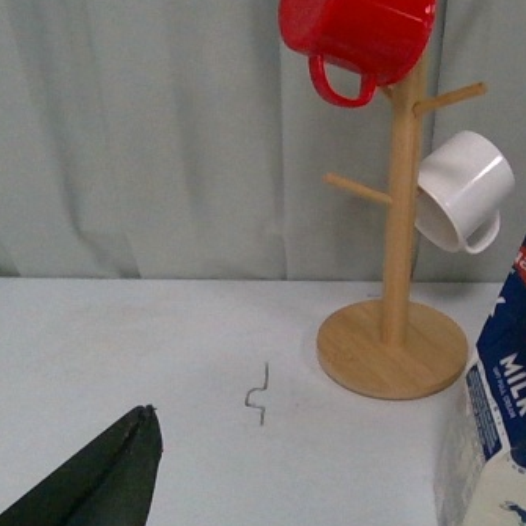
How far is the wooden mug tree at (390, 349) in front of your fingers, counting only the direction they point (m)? 0.339 m
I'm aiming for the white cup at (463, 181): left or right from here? right
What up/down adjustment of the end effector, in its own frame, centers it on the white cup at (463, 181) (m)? down 0.095 m
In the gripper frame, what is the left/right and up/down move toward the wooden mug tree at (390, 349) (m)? right 0.027 m / down 0.235 m
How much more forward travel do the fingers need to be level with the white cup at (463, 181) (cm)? 35.3 cm
